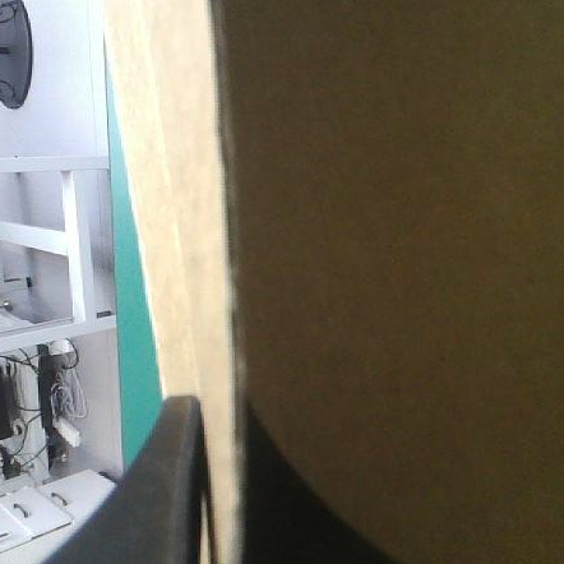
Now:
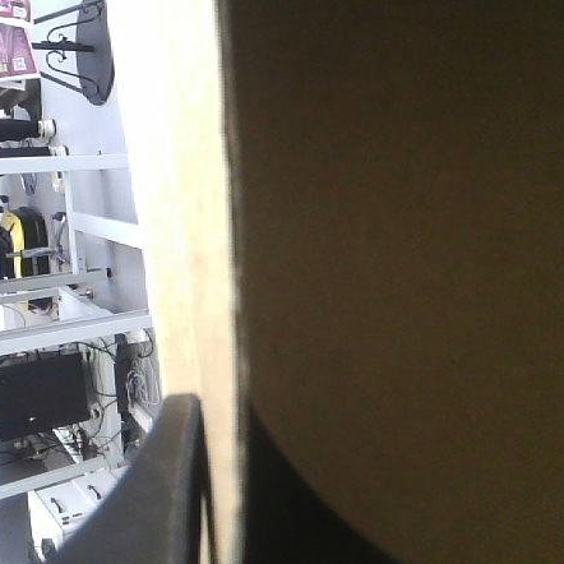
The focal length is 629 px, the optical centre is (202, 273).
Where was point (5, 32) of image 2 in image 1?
out of view
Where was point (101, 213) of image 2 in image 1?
[19, 220]
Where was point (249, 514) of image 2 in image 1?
on the gripper
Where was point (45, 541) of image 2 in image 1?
out of view
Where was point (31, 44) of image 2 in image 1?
out of view
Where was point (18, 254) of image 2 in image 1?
out of view
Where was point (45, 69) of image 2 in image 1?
out of view
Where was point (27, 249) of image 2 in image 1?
out of view
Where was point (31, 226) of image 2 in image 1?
out of view
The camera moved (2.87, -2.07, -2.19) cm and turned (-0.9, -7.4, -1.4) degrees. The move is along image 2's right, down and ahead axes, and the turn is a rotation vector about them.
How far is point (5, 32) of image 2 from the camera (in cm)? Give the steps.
Same point in image 1: out of view, so can't triangulate
Estimated depth ≈ 245.1 cm
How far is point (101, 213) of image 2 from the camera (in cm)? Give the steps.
Same point in image 1: (19, 220)
Lens distortion: small
Corrected for the turn = (19, 220) rotated by (0.9, 7.4, 1.4) degrees = (106, 208)
Shift in x = 106 - 101 = 5 px, too small to triangulate
Estimated depth ≈ 285.0 cm
